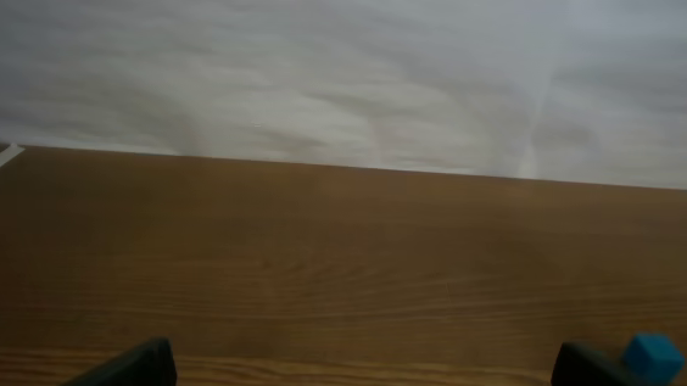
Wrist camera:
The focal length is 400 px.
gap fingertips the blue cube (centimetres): 31.0
